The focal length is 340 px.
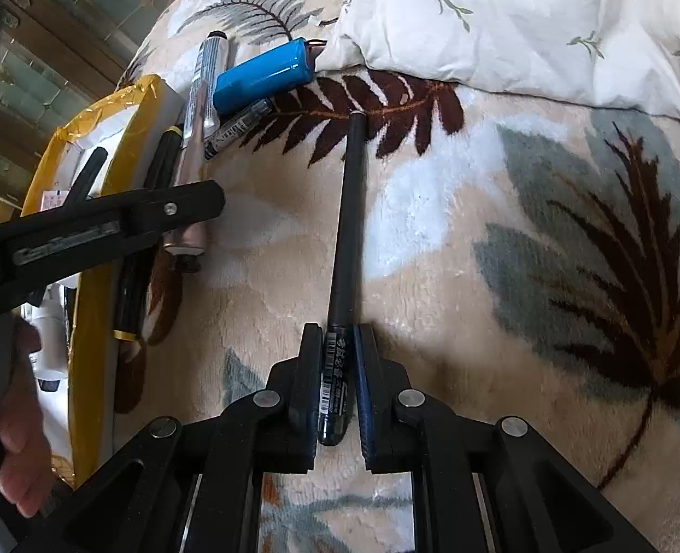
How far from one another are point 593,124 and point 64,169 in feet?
1.437

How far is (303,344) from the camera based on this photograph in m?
0.107

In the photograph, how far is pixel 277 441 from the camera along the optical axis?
7.3 cm

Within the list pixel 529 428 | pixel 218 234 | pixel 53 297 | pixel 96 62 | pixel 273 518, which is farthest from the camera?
pixel 96 62

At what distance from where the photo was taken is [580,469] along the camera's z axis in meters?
0.078

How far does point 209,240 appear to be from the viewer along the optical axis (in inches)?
6.66

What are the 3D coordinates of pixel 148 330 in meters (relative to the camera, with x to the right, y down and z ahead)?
(-0.110, 0.033, 0.172)

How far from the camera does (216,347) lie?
15.0cm

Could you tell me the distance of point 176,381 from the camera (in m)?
0.155

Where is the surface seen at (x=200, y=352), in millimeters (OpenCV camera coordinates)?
(-68, 38, 153)

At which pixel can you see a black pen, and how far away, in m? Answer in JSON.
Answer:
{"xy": [348, 225], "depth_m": 0.133}

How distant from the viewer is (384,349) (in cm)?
11.9

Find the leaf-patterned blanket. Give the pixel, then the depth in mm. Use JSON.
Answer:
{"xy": [530, 203], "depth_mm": 109}

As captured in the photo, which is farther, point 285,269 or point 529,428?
point 285,269

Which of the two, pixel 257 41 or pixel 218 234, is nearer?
pixel 218 234

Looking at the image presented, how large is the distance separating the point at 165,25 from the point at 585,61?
477 millimetres

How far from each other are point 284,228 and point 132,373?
129 millimetres

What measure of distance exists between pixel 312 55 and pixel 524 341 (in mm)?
186

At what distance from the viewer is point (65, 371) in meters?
0.192
